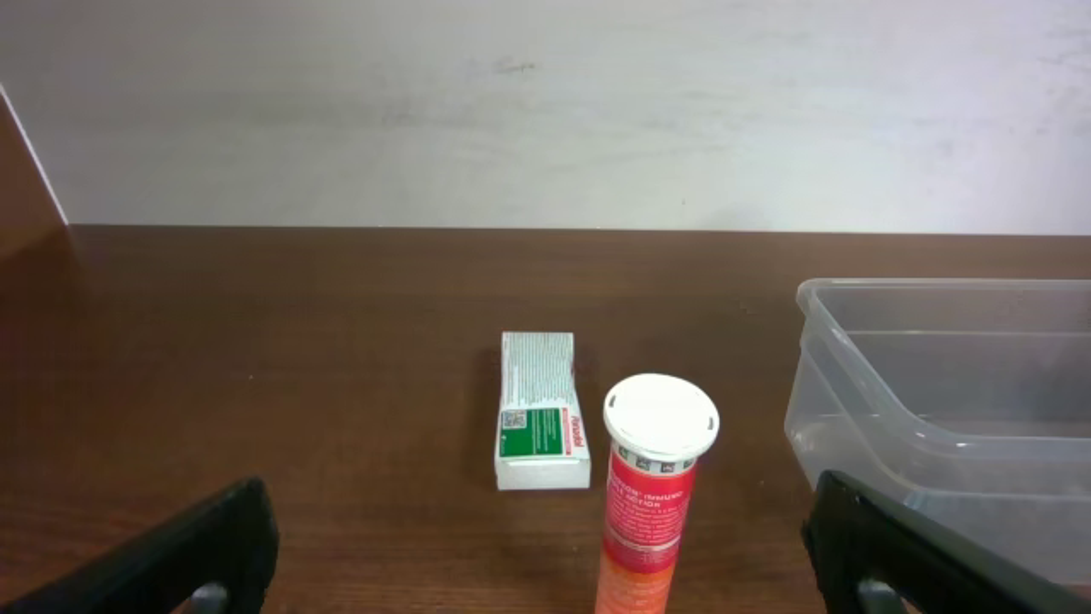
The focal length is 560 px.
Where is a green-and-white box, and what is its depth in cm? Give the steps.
Position in the image: (542, 457)
Opposite edges: (500, 411), (578, 411)
Apparent size = 578 - 500 = 78 px
Real size ≈ 4.5 cm
Distance from the camera = focal length × real size / apparent size = 560 × 4.5 / 78 = 32.3 cm
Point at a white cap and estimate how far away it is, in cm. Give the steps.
Position in the image: (660, 410)
Opposite edges: (606, 417), (718, 417)
Apparent size = 718 - 606 = 112 px
Real size ≈ 3.3 cm
Distance from the camera = focal length × real size / apparent size = 560 × 3.3 / 112 = 16.5 cm
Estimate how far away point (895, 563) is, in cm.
7.3
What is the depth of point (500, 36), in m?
0.528
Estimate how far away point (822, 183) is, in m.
0.597
